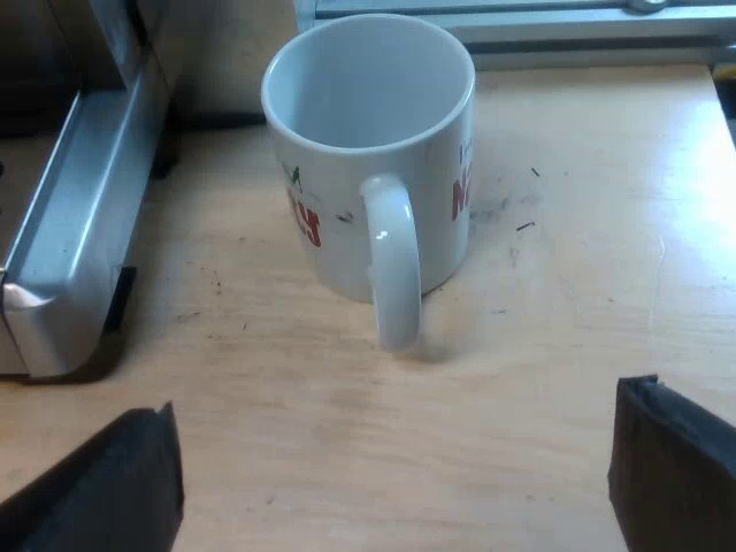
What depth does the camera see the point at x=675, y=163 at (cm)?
Maybe 36.4 cm.
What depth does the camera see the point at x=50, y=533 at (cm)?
Maybe 7.0 cm.
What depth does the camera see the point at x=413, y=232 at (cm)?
Maybe 24.8 cm.
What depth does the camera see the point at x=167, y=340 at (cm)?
Maybe 32.3 cm.
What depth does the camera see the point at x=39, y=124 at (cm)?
Maybe 33.3 cm.
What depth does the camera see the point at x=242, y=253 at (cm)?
Maybe 35.1 cm.
